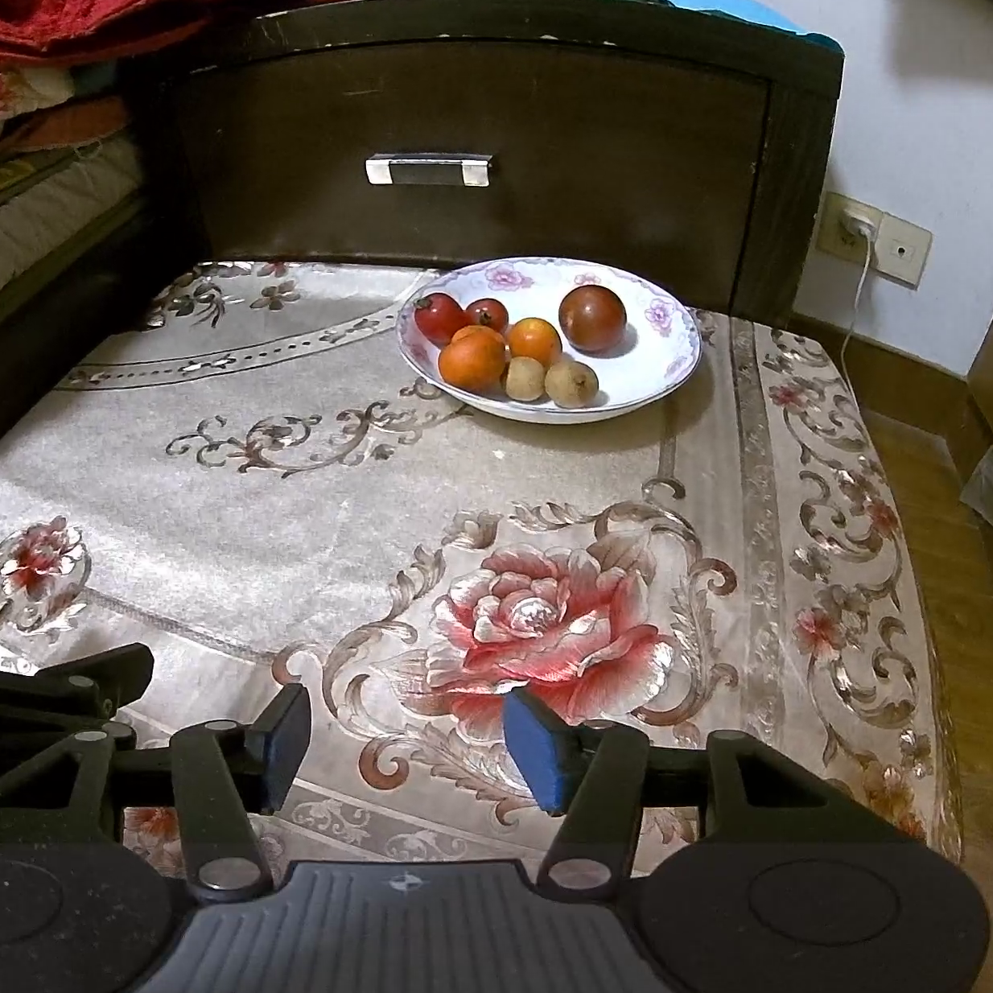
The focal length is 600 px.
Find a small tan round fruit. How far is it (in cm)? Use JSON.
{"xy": [573, 385], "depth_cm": 28.8}
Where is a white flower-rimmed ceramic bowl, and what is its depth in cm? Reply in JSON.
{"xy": [657, 352], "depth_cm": 32.2}
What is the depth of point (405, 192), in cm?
38.4
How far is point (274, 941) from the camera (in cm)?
4.6
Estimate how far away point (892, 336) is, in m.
0.595
